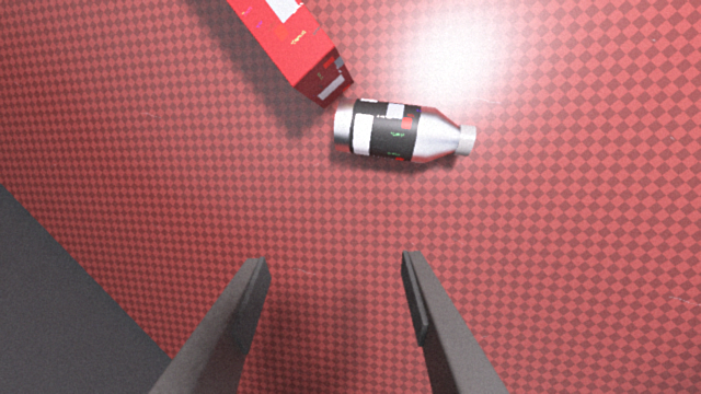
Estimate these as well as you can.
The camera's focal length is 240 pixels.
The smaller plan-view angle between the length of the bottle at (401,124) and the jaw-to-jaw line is 11 deg.
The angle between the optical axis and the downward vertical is 14 deg.
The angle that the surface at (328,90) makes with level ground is 90 deg.
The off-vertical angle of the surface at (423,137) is 81 deg.
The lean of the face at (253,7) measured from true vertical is 90 deg.
